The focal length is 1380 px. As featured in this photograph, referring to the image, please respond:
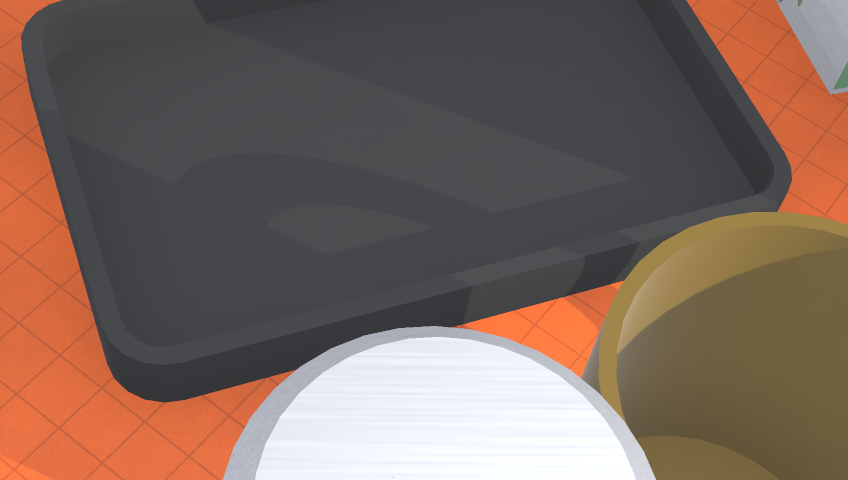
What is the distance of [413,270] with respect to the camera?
0.335 m

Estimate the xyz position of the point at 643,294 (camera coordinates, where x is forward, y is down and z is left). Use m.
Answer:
(0.245, 0.010, -0.039)

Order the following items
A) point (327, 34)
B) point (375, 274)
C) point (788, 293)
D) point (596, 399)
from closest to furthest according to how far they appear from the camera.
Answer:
point (596, 399) → point (788, 293) → point (375, 274) → point (327, 34)

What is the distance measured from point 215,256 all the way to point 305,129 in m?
0.046

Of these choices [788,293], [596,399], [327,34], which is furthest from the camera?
[327,34]

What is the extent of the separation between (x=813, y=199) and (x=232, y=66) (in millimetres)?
158

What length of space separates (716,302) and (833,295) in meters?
0.022

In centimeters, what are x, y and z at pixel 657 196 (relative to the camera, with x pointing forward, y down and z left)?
(35.6, -1.1, -6.0)

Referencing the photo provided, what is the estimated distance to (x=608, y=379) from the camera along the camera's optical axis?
22.6cm

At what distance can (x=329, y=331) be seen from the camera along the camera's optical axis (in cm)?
31.0

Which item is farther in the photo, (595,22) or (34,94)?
(595,22)

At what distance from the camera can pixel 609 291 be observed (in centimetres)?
34.1

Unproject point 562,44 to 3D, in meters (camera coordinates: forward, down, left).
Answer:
(0.384, -0.054, -0.038)

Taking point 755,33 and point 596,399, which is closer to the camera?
point 596,399

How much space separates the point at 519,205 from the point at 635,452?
18.6 centimetres

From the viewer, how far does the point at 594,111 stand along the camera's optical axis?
1.216ft

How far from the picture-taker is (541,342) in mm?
331

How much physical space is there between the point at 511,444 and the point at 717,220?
0.321 ft

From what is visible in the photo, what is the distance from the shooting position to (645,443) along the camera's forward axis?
313 millimetres

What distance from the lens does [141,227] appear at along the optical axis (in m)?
0.334

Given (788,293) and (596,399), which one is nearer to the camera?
(596,399)

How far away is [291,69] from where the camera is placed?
368 millimetres

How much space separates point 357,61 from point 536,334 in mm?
93
